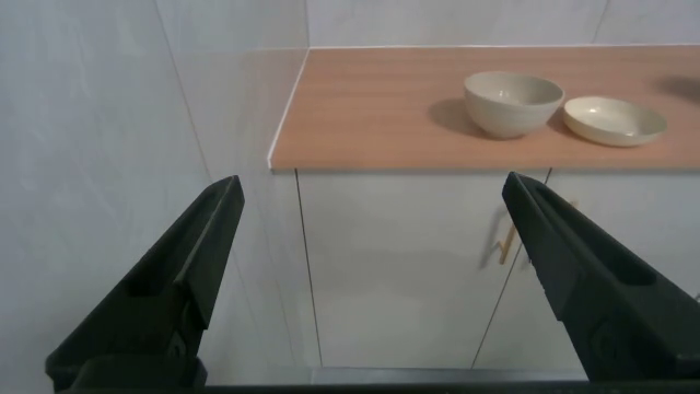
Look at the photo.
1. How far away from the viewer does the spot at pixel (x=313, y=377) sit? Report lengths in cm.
101.8 cm, roughly.
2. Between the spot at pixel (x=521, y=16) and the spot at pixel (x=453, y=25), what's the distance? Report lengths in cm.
roughly 17.3 cm
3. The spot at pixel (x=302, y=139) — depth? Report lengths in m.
Roughly 0.546 m from the viewpoint.
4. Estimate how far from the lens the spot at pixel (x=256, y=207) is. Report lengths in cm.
47.0 cm from the camera.
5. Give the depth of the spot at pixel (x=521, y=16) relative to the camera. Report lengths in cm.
About 91.0 cm from the camera.
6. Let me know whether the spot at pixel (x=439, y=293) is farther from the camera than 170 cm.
No.
